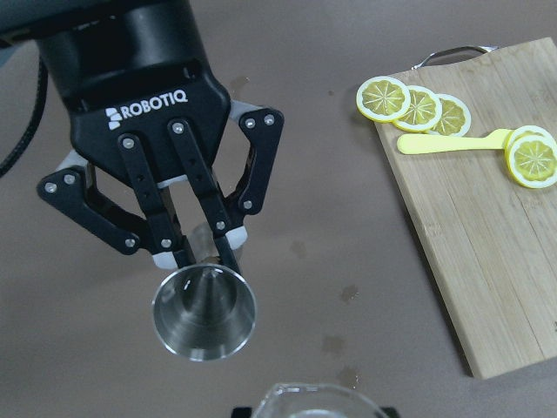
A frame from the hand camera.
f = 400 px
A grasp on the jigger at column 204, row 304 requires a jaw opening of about 4.7 centimeters.
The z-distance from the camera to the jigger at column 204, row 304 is 20.7 centimeters.
